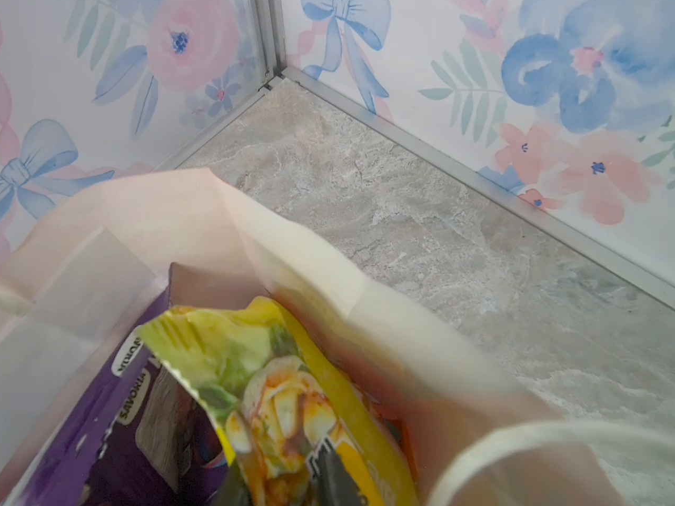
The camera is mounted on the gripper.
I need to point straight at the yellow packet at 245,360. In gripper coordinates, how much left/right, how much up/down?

left: 0.011 metres, then up: 0.020 metres

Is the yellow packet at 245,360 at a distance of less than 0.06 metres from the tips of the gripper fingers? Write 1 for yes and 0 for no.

1

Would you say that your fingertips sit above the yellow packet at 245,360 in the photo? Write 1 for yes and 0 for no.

0

